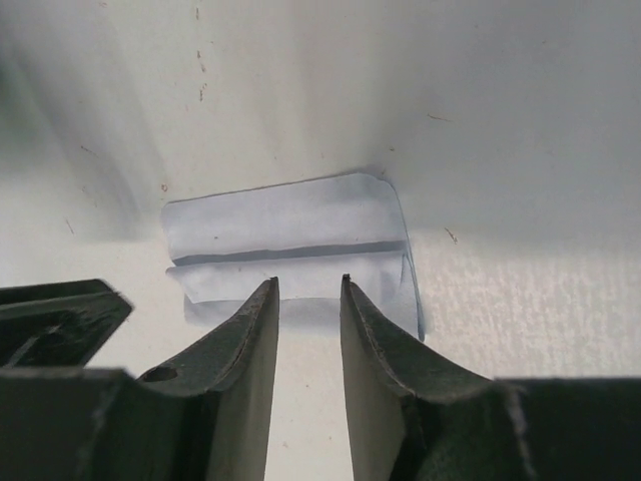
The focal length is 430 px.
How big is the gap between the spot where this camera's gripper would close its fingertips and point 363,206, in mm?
41

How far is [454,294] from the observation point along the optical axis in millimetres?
164

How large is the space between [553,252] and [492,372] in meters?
0.06

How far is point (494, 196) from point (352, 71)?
6.5cm

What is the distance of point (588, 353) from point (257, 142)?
146 mm

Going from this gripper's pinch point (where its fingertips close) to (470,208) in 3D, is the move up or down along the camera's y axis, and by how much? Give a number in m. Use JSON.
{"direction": "up", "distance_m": 0.028}

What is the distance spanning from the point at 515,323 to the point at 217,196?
0.452ft

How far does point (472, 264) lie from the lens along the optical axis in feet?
0.51

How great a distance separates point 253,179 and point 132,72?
0.08m

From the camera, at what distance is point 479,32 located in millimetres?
128

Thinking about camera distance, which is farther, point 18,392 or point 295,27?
point 295,27

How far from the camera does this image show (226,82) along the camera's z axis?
0.18 m

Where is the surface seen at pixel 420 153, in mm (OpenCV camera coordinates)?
(34, -30, 150)

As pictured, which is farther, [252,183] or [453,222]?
[252,183]

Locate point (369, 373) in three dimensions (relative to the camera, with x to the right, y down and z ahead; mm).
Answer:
(9, 24, 77)

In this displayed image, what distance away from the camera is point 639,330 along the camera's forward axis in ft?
0.45

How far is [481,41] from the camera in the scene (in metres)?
0.13

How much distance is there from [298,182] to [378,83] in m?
0.05

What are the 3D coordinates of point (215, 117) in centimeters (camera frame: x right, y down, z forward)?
(-4.6, -5.4, 18.8)

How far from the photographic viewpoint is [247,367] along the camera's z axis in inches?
3.04

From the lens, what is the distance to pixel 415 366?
78mm

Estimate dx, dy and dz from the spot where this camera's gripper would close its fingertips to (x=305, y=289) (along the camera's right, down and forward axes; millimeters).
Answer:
(-3, 5, 50)

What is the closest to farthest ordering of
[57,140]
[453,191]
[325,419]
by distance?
[453,191] → [325,419] → [57,140]

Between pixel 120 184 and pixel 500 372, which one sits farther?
pixel 120 184

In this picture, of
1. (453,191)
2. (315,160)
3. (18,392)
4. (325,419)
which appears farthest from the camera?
(325,419)

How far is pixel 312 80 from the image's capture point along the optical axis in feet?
0.52

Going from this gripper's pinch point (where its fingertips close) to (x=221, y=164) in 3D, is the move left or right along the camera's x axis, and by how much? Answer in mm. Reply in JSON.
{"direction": "left", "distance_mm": 41}
